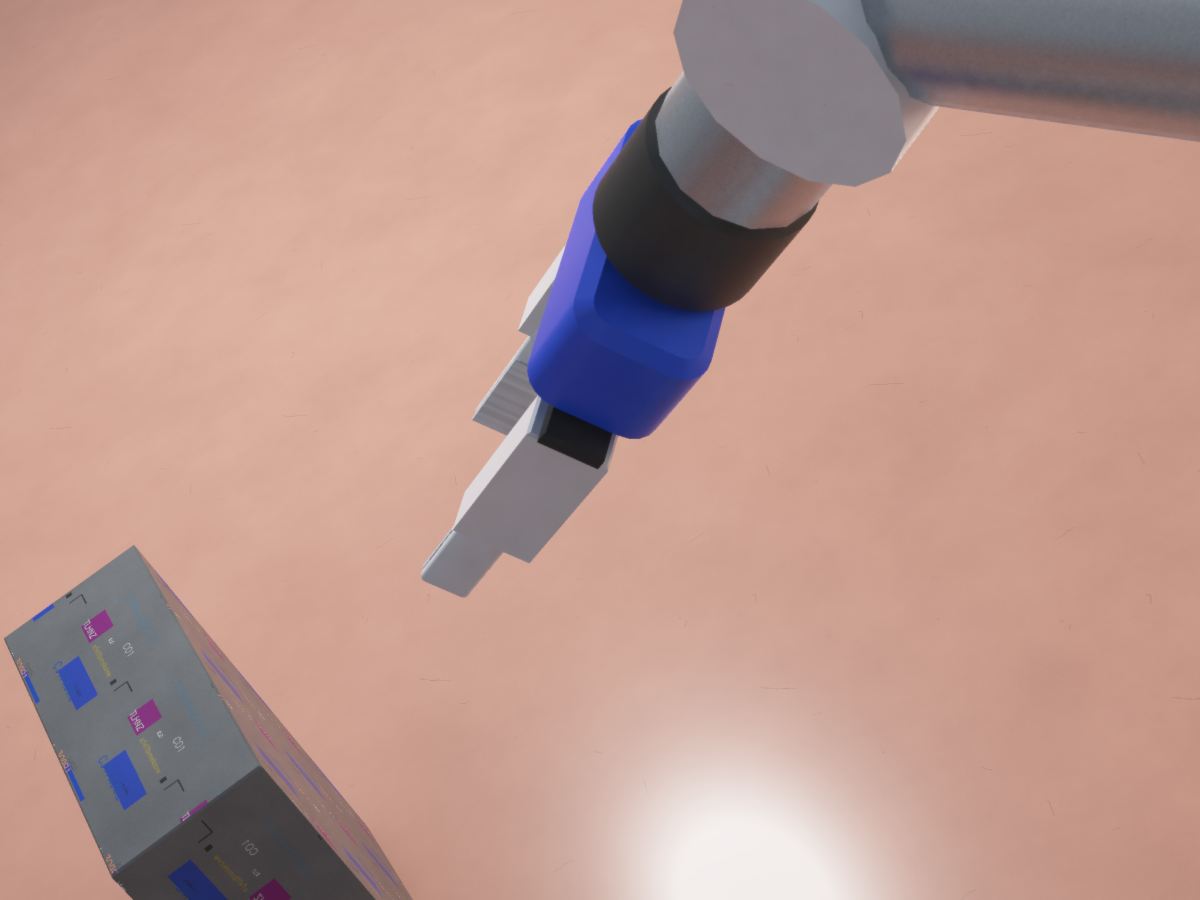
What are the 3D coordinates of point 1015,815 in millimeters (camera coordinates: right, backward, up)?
(163, -885, -144)

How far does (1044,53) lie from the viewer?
0.469 m

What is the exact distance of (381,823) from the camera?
3.376ft

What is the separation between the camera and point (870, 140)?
54.3cm

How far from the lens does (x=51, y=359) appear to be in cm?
144.4

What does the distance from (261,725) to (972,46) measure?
1.608ft

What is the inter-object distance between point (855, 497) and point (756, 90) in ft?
1.677

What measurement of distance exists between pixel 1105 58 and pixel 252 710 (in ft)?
1.746

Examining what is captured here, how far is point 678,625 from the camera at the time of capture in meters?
1.037

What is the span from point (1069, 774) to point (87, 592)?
39.5 centimetres

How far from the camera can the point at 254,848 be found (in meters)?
0.797

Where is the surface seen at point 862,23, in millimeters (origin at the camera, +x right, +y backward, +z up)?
(60, -518, 98)

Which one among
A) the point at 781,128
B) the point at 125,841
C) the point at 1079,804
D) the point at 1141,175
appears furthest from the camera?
the point at 1141,175

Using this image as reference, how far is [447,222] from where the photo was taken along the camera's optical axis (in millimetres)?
1359

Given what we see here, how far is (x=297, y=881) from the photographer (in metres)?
0.813

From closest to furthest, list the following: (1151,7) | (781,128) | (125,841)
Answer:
1. (1151,7)
2. (781,128)
3. (125,841)

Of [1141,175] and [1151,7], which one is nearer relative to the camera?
[1151,7]

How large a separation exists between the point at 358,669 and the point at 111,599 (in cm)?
24.1

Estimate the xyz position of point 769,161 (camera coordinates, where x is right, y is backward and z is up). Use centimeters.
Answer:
(4.3, -57.4, 7.3)

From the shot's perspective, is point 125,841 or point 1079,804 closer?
point 125,841

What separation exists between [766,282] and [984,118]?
0.149 m

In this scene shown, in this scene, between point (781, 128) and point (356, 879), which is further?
point (356, 879)

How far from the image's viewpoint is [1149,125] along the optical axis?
460mm
